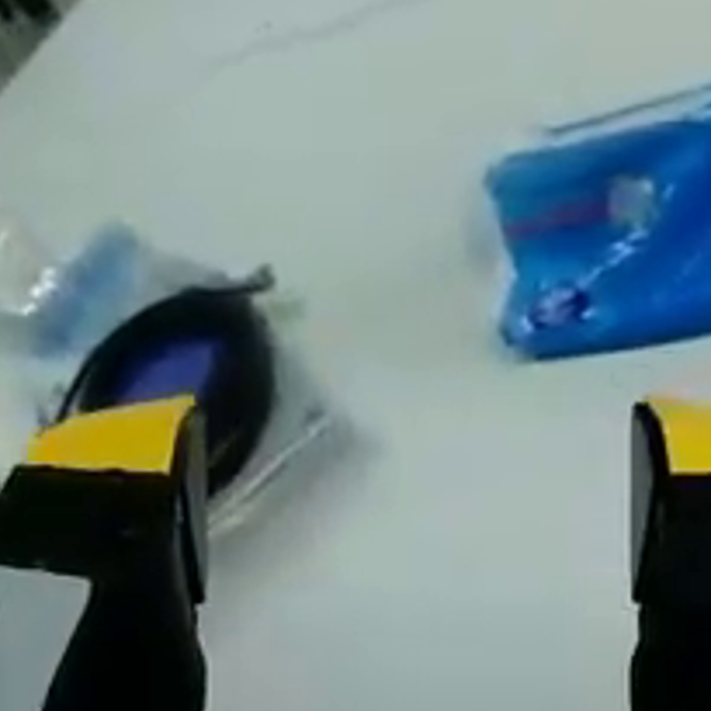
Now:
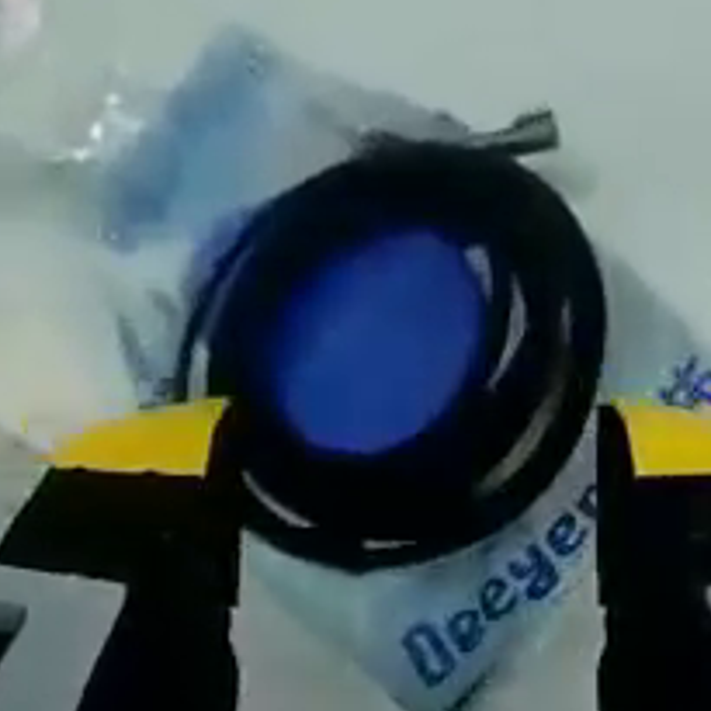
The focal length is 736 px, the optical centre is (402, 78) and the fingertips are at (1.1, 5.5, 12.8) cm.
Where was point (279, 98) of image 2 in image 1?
[136, 266]
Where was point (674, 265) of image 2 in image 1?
[330, 361]
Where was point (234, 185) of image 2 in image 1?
[106, 321]
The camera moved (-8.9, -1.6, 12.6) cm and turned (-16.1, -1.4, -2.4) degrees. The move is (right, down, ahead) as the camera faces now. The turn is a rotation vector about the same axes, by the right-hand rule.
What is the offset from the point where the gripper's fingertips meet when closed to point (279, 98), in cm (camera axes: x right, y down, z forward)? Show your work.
In image 1: (136, 266)
Lens distortion: too large to triangulate
Estimated depth ≈ 24.6 cm
Right of the camera = (x − centre x) × depth / focal length = (279 − 402) × 24.6 / 736 = -4.1 cm
Down from the camera = (y − centre y) × depth / focal length = (98 − 78) × 24.6 / 736 = 0.7 cm
From the fingertips = (right, down, depth) − fingertips = (-4.1, 0.7, 24.6) − (1.1, 5.5, 12.8) = (-5.2, -4.8, 11.8) cm
Is that point where the fingertips would close? no
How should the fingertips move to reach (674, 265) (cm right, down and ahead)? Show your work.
In image 1: (330, 361)
Lens distortion: too large to triangulate
Estimated depth ≈ 16.5 cm
Right of the camera ≈ 6.6 cm
Down from the camera ≈ 4.5 cm
From the fingertips = (right, down, depth) − fingertips = (6.6, 4.5, 16.5) − (1.1, 5.5, 12.8) = (5.5, -1.0, 3.7) cm
Is that point where the fingertips would close? no
